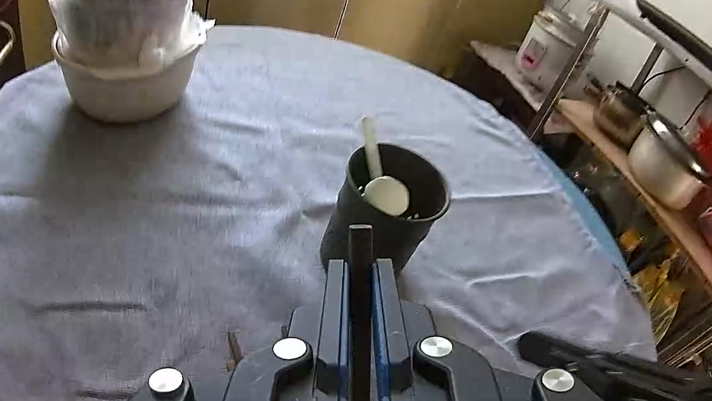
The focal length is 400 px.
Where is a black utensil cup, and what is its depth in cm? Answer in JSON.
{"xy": [395, 234], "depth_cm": 27.0}
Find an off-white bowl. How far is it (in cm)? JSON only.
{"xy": [108, 95], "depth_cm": 33.7}
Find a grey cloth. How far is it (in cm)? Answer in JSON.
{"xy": [87, 255], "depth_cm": 26.4}
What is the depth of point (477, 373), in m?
0.070
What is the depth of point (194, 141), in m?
0.396
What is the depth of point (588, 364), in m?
0.148
